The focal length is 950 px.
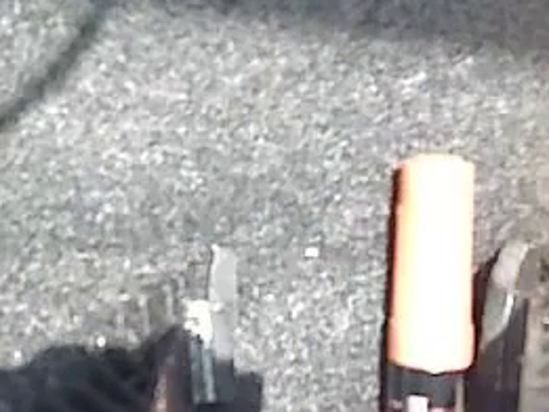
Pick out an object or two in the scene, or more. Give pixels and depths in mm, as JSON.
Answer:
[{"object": "orange cap", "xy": [432, 257], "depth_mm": 117}]

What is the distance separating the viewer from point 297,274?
129 mm

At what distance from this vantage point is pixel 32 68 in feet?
0.41

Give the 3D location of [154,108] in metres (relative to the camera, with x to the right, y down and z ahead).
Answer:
(-0.016, -0.013, 0.126)

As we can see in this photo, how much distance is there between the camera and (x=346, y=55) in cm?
12.7

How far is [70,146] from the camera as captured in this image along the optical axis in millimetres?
126

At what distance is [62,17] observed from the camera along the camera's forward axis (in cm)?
12.5

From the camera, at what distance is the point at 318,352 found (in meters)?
0.13

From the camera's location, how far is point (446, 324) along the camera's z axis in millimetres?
114

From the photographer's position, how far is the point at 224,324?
12.7cm

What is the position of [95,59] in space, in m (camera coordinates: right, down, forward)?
(-0.024, -0.019, 0.125)

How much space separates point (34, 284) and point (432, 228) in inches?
2.05

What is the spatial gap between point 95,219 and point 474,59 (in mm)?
55

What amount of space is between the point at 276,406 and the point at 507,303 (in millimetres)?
35
